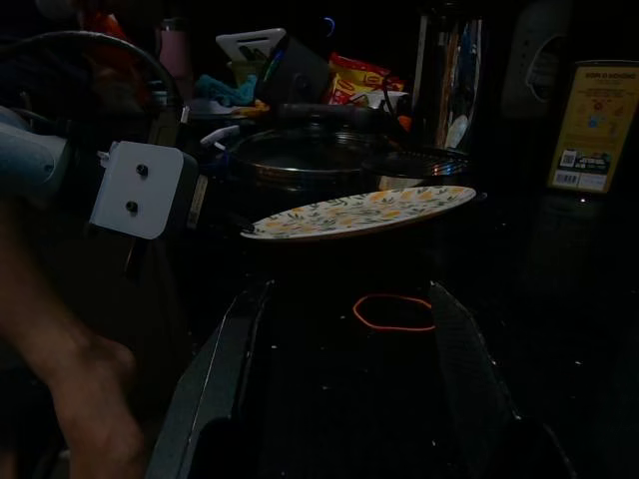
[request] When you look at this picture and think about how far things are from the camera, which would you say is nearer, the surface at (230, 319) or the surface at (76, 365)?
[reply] surface at (230, 319)
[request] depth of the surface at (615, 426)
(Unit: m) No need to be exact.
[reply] 0.18
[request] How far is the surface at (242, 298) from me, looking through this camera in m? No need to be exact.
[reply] 0.09
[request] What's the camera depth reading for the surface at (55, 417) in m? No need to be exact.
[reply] 0.41
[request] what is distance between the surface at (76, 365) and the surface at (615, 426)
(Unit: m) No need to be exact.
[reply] 0.45
